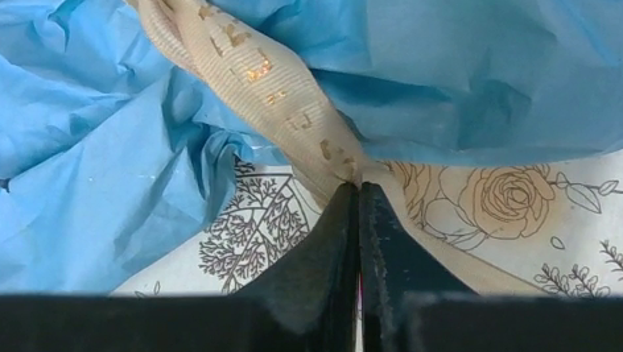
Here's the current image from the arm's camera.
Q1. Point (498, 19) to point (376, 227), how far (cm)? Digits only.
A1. 4.8

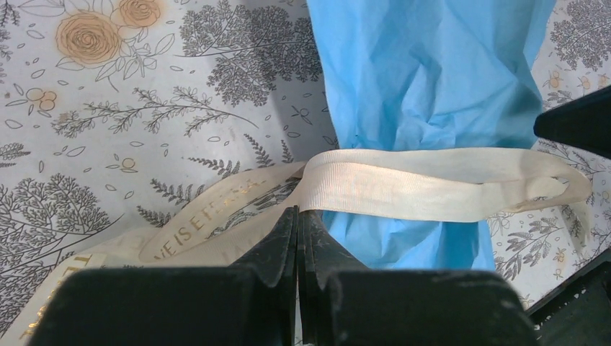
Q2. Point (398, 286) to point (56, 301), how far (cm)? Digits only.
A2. 3.5

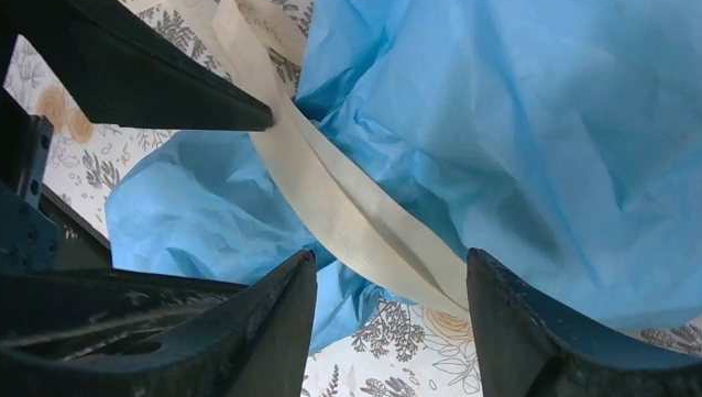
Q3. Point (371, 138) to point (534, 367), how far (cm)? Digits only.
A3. 12.3

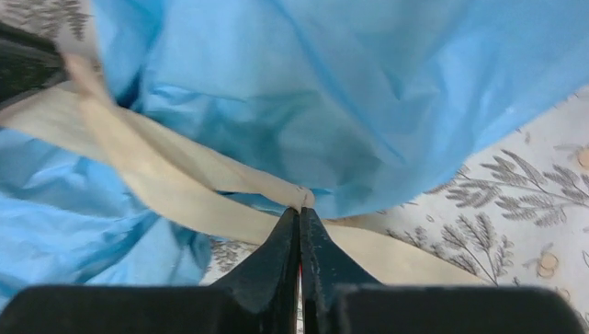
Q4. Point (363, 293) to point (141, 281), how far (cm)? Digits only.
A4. 16.1

